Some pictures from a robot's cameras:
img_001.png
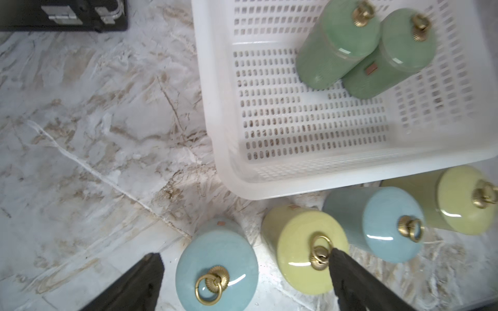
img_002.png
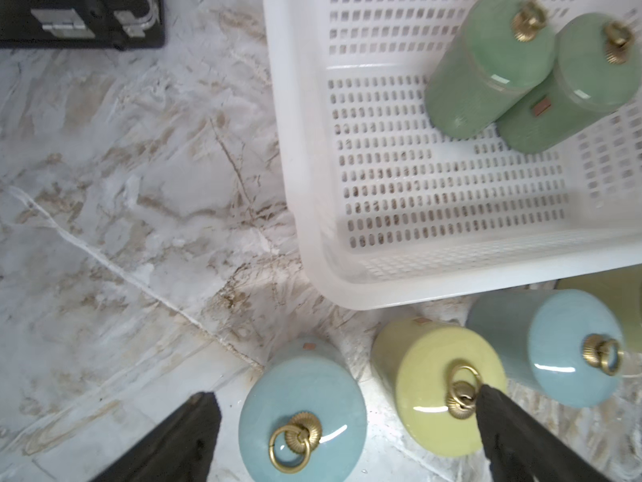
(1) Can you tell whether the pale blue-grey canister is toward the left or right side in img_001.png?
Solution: Right.
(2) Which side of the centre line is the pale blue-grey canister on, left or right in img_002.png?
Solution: Right.
